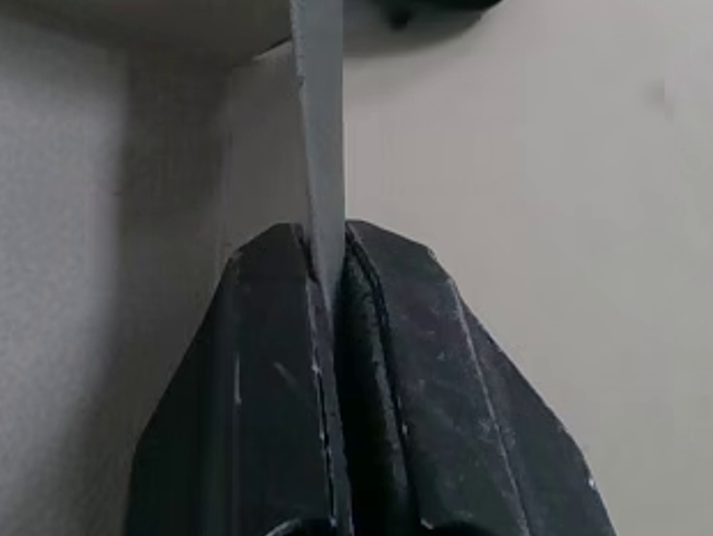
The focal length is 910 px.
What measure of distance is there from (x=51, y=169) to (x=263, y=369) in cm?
5.4

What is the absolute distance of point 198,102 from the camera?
12.4cm

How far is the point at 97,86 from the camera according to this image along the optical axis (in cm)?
11.6

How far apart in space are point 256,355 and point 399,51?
8.3cm

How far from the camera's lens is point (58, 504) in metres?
0.092

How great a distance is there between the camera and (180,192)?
115 mm

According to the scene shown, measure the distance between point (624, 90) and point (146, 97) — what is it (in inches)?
3.12

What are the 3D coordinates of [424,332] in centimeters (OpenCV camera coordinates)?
(0.5, 0.5, 7.4)

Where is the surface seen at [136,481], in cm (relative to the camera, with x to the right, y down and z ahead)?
(-1.6, 1.5, 6.6)

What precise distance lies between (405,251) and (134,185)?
0.142 ft

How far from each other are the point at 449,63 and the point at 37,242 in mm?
73

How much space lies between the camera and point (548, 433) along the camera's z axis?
7.0cm

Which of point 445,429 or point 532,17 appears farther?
point 532,17

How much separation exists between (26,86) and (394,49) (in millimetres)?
58

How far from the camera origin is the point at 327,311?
7.9 cm

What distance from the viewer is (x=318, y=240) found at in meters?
0.086

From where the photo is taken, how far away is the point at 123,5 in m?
0.116

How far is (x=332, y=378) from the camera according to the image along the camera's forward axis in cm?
7.1

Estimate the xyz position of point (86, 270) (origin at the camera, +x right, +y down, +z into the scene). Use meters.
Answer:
(-0.032, 0.000, 0.105)

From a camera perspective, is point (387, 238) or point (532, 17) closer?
point (387, 238)
